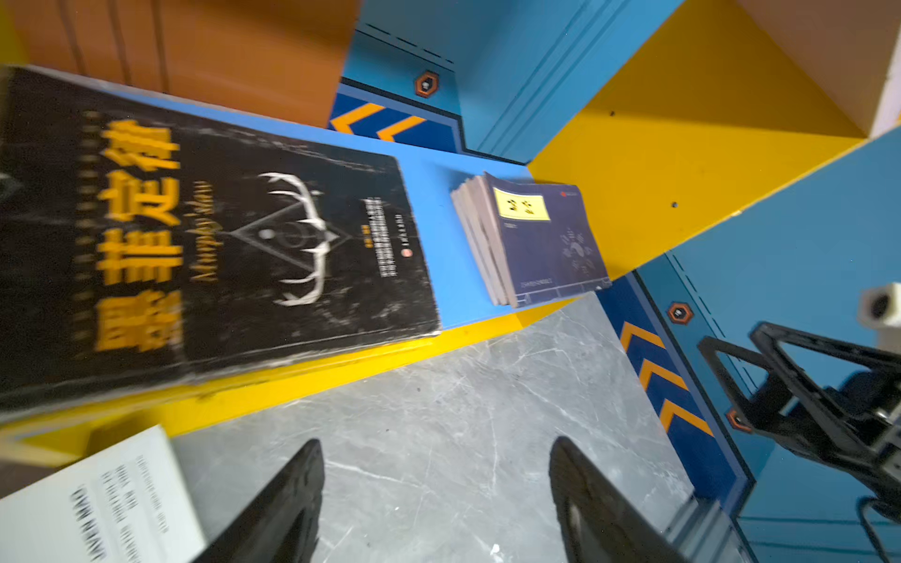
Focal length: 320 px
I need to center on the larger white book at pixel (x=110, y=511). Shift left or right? Left.
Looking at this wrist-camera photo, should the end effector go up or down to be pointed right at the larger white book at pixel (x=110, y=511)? Down.
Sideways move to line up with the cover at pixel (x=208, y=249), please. 12.3 cm to the left.
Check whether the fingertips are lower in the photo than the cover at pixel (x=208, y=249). Yes.
